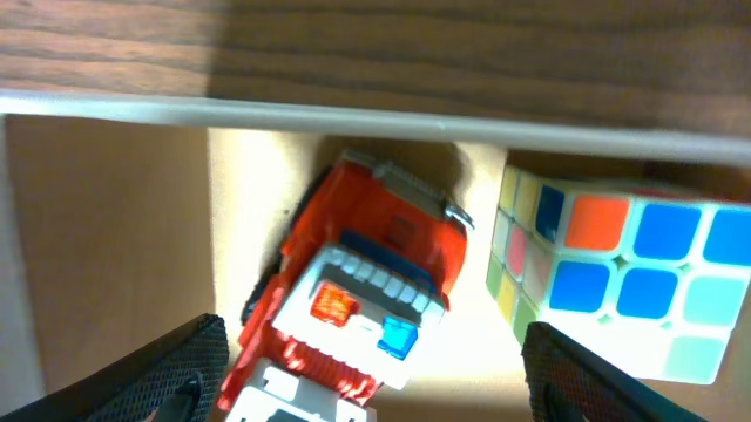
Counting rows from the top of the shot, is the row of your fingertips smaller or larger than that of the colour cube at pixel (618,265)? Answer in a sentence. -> The row number is larger for the fingertips.
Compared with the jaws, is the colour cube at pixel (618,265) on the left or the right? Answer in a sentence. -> To grasp the colour cube at pixel (618,265), the jaws have to slide right.
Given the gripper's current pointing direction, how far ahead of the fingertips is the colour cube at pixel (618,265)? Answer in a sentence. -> Along where the gripper points, the separation between its tips and the colour cube at pixel (618,265) is 1.8 cm.
